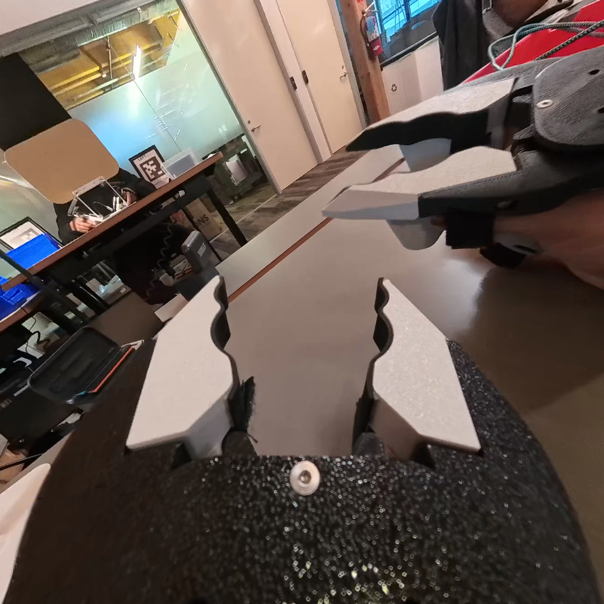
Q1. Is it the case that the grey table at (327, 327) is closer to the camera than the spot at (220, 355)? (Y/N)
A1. N

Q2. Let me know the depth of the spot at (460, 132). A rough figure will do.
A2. about 6 inches

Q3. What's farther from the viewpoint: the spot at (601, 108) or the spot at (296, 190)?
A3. the spot at (296, 190)

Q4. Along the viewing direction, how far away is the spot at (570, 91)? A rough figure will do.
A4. about 5 inches

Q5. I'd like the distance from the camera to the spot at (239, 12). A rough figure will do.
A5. about 123 inches

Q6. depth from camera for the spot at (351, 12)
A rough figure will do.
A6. about 101 inches

